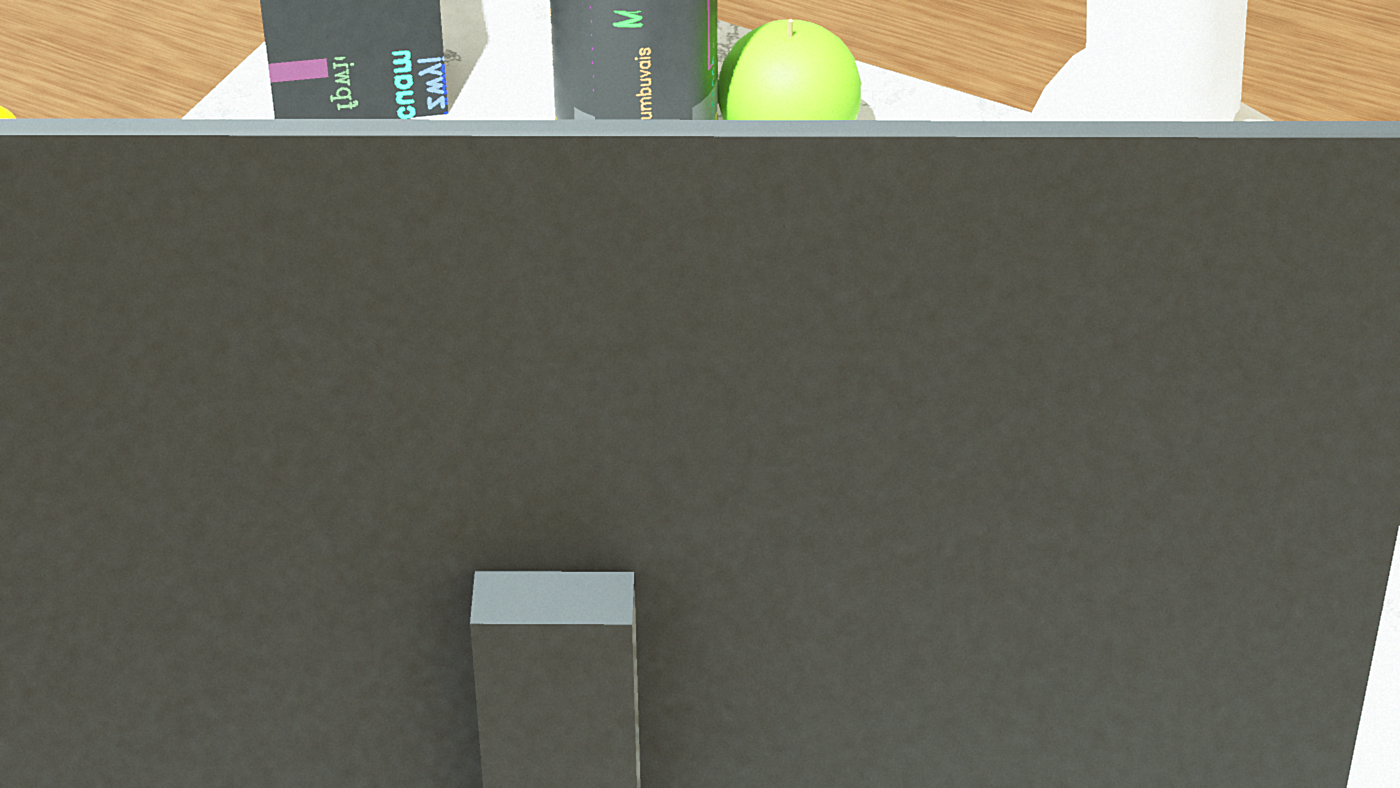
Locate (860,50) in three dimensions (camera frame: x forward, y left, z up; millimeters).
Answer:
(3141, -162, 347)

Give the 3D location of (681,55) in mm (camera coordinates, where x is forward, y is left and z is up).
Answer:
(1611, 10, 175)

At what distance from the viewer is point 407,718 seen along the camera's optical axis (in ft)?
3.70

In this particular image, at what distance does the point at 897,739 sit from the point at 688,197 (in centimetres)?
26.1

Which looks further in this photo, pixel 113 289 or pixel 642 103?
pixel 642 103

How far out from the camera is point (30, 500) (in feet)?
3.47

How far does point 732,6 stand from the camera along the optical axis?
320.0cm

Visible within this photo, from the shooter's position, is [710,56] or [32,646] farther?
[710,56]

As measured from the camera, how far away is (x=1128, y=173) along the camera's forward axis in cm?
95.8

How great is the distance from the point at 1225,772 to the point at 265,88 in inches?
32.15

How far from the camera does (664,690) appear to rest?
3.662ft

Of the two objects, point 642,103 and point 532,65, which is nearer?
point 642,103

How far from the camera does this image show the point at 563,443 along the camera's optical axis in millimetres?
1036

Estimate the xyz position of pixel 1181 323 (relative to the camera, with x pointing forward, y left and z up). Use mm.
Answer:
(998, -154, 23)

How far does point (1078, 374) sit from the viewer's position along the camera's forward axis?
39.88 inches

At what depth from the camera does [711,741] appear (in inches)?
44.65

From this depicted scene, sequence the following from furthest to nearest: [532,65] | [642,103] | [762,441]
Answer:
1. [532,65]
2. [642,103]
3. [762,441]

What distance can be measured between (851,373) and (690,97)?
25.16 inches

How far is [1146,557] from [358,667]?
11.07 inches

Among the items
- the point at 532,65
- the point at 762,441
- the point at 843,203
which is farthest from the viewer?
the point at 532,65

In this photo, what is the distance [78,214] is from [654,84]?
672 millimetres

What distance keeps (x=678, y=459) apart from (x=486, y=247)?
109mm

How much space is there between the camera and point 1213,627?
1091 millimetres
